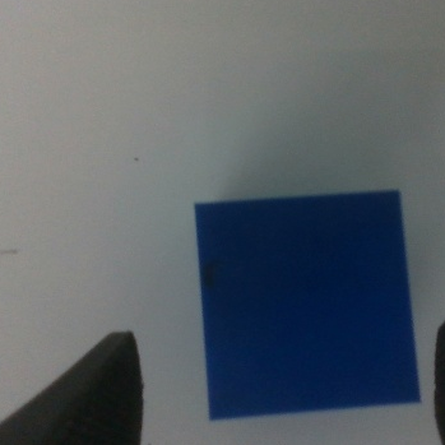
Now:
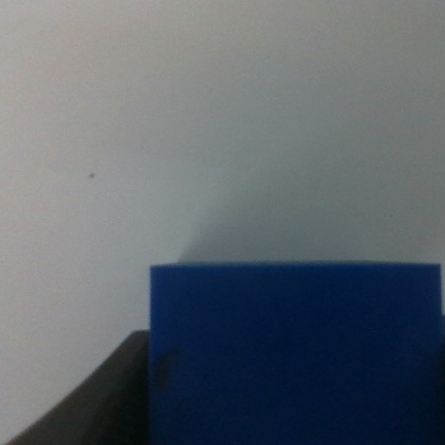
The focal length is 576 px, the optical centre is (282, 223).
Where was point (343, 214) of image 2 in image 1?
[356, 161]
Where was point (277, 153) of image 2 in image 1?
[294, 116]
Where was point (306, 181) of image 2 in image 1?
[321, 137]
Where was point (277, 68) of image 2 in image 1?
[286, 44]
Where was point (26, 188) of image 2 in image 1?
[92, 169]
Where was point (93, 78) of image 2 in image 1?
[135, 72]
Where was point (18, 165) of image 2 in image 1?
[84, 151]
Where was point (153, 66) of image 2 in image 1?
[183, 56]
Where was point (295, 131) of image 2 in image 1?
[307, 96]
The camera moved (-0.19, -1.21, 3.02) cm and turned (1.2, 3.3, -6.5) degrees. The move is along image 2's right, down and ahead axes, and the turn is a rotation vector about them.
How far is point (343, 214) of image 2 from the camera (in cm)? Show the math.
Same point in image 1: (356, 161)
Lens distortion: small
Without the rotation = (356, 161) rotated by (-1.2, -3.3, 6.5) degrees = (328, 180)
Shift in y = 180 - 214 = -34 px
Pixels from centre = 180 - 223 = -43 px
Depth = (focal length × move down - pixels from centre × move ahead) / shift = (576 × (-1.21) - (-43) × 3.02) / (-34) = (-696.96 - (-129.86)) / (-34) = -567.1 / (-34) = 16.7 cm
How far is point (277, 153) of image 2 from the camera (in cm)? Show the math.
Same point in image 1: (294, 116)
Lens distortion: small
Without the rotation = (294, 116) rotated by (-1.2, -3.3, 6.5) degrees = (272, 129)
Shift in y = 129 - 153 = -24 px
Pixels from centre = 129 - 223 = -94 px
Depth = (focal length × move down - pixels from centre × move ahead) / shift = (576 × (-1.21) - (-94) × 3.02) / (-24) = (-696.96 - (-283.88)) / (-24) = -413.08 / (-24) = 17.2 cm
